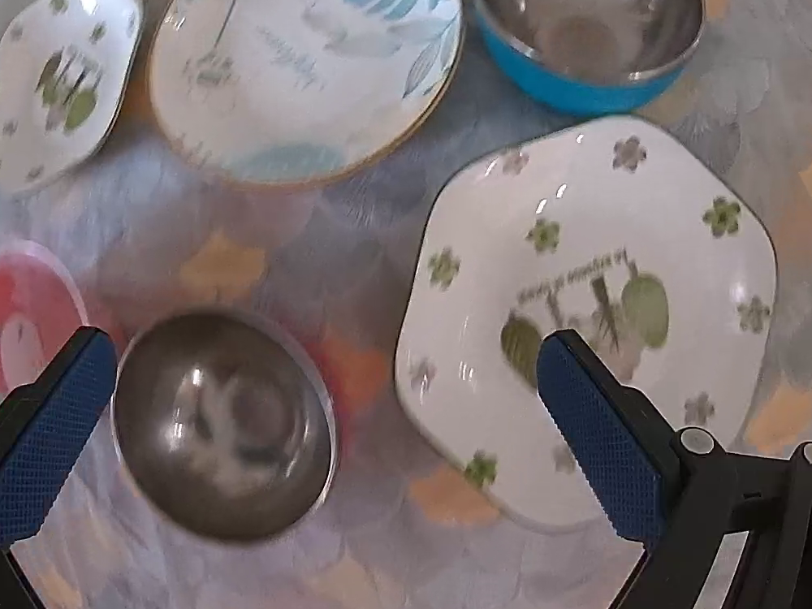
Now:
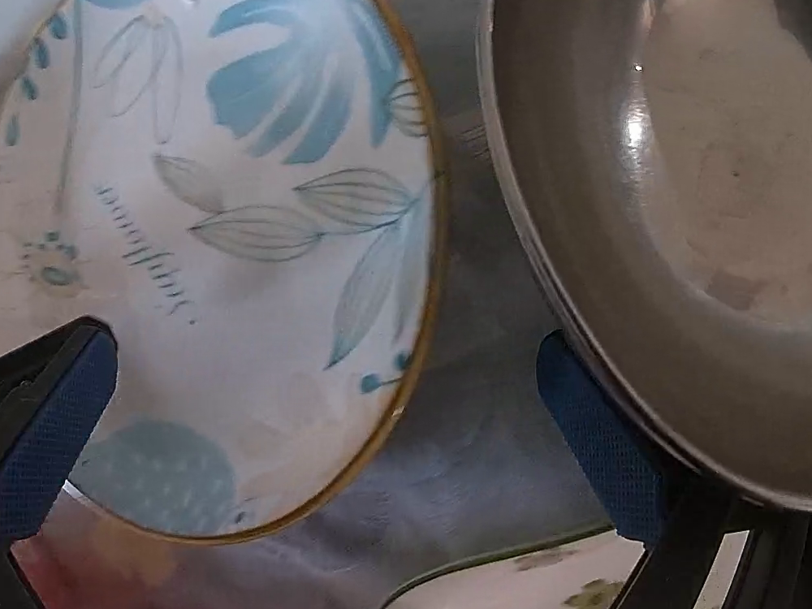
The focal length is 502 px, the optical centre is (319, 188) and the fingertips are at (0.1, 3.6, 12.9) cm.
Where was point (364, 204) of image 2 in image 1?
[423, 31]
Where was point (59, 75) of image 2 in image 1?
out of view
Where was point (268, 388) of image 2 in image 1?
[366, 113]
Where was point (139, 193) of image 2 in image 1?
[289, 31]
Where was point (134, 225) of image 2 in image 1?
[284, 45]
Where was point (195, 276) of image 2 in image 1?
[324, 67]
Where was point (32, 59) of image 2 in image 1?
out of view
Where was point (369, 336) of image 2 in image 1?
[425, 79]
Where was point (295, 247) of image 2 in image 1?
[386, 51]
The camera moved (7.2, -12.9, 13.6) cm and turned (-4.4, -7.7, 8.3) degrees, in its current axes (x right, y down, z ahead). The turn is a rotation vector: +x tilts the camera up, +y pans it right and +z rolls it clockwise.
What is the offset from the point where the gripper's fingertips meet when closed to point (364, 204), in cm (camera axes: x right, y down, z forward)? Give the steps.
Same point in image 1: (423, 31)
Lens distortion: small
Without the rotation = (423, 31) rotated by (4.4, 7.7, -8.3) degrees = (471, -38)
Shift in y = -38 - 204 = -242 px
Pixels from centre = -38 - 188 = -226 px
Depth = (focal length * move down - pixels from centre * move ahead) / shift = (502 * (-12.9) - (-226) * 13.6) / (-242) = (-6475.8 - (-3073.6)) / (-242) = -3402.2 / (-242) = 14.1 cm
Right of the camera = (x - centre x) * depth / focal length = (364 - 319) * 14.1 / 502 = 1.3 cm
Down from the camera = (y - centre y) * depth / focal length = (204 - 188) * 14.1 / 502 = 0.4 cm
Offset = (right, down, depth) - fingertips = (1.3, 0.4, 14.1) - (0.1, 3.6, 12.9) = (1.2, -3.2, 1.2) cm
If I closed now, would that point be between the fingertips? no
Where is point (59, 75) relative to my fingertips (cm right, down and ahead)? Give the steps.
Same point in image 1: out of view, so can't triangulate
Depth: about 19.6 cm
Right of the camera: about -11.4 cm
Down from the camera: about -5.0 cm
Offset = (right, down, depth) - fingertips = (-11.4, -5.0, 19.6) - (0.1, 3.6, 12.9) = (-11.5, -8.6, 6.7) cm
If I closed now, would that point be between the fingertips? no
